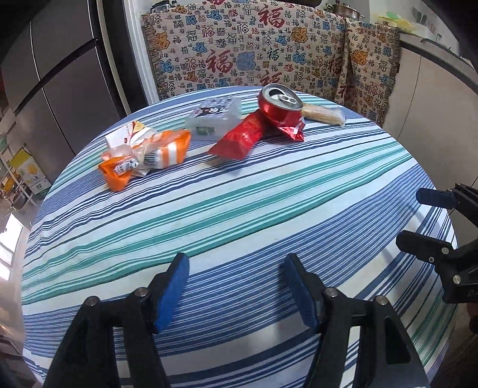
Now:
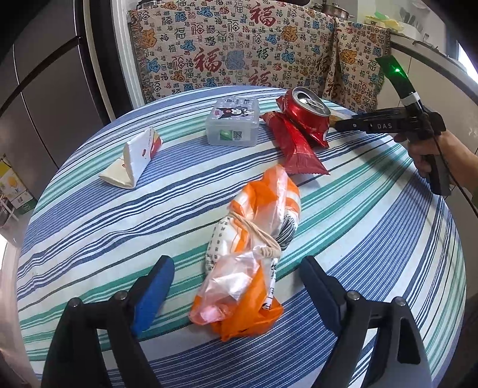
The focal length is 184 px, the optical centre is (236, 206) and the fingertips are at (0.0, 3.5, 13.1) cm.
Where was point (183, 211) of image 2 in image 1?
[152, 191]
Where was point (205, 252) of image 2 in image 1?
[157, 222]
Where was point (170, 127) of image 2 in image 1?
[166, 125]
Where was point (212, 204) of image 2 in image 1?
[175, 186]
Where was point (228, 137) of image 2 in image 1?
[203, 133]
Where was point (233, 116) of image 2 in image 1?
[208, 114]
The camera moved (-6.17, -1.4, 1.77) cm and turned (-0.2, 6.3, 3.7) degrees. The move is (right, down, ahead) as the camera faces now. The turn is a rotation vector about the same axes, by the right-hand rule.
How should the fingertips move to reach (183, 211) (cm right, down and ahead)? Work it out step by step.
Match in image 1: (152, 191)
Lens distortion: too large to triangulate
Depth by eye: about 14.6 cm
Right of the camera = (x - centre x) * depth / focal length = (183 - 236) * 14.6 / 184 = -4.2 cm
Down from the camera = (y - centre y) * depth / focal length = (211 - 206) * 14.6 / 184 = 0.4 cm
Offset = (right, down, depth) - fingertips = (-4.2, 0.4, 14.6) - (0.0, 3.5, 13.1) = (-4.2, -3.1, 1.5) cm
Between the fingers? no
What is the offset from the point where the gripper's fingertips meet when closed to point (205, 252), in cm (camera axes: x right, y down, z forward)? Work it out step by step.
Match in image 1: (157, 222)
Lens distortion: too large to triangulate
Depth by eye: about 12.4 cm
Right of the camera = (x - centre x) * depth / focal length = (205 - 236) * 12.4 / 184 = -2.1 cm
Down from the camera = (y - centre y) * depth / focal length = (252 - 206) * 12.4 / 184 = 3.1 cm
Offset = (right, down, depth) - fingertips = (-2.1, 3.1, 12.4) - (0.0, 3.5, 13.1) = (-2.1, -0.4, -0.7) cm
Between the fingers? maybe
